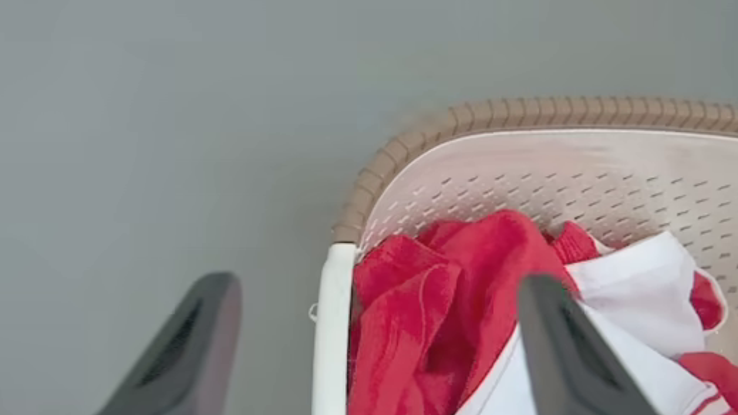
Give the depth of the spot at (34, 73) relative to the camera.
About 38 cm.
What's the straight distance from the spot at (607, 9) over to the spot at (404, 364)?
About 31 cm.
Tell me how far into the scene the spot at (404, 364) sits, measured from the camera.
About 28 cm.
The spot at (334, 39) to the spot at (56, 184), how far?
About 18 cm.
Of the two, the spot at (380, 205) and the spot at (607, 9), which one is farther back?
The spot at (607, 9).
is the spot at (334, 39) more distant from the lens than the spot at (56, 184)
Yes.
